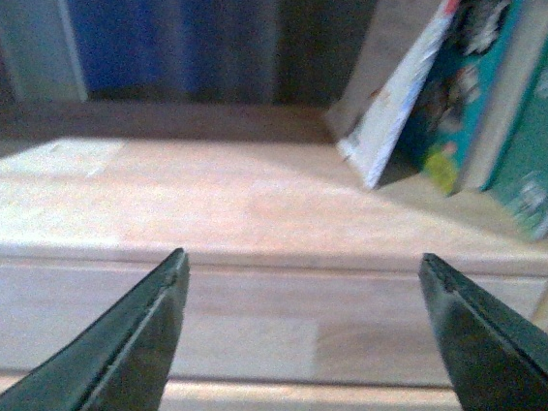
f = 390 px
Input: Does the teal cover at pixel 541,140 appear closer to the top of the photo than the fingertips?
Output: Yes.
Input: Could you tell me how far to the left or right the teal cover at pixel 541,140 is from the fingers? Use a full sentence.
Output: Compared with the fingertips, the teal cover at pixel 541,140 sits off to the side by 18.9 centimetres to the right.
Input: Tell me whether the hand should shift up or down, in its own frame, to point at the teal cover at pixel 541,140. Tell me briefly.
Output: It's down in the gripper's frame.
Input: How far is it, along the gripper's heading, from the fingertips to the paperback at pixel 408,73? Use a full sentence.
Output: Along the tool axis, the paperback at pixel 408,73 sits beyond the tool tip by 22.8 centimetres.
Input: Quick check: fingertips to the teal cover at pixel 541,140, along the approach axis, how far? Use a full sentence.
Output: The gripper's remaining advance to be level with the teal cover at pixel 541,140 is 17.9 centimetres.
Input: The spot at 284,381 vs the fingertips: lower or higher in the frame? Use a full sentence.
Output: The spot at 284,381 is lower in the frame.
